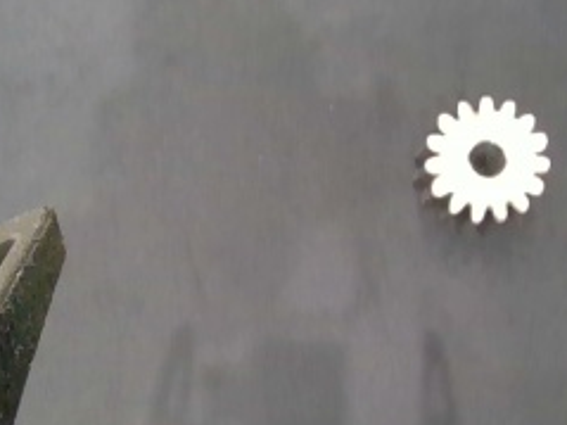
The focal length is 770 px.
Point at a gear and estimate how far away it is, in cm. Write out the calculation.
Pixel: (489, 162)
Edge pixels: (423, 167), (543, 155)
Apparent size = sqrt((543 - 423)^2 + (167 - 155)^2) = 121 px
Actual size: about 4.9 cm
Distance from the camera = focal length * actual size / apparent size = 770 * 4.9 / 121 = 31.2 cm
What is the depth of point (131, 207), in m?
0.34
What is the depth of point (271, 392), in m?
0.33
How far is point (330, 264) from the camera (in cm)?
33.5
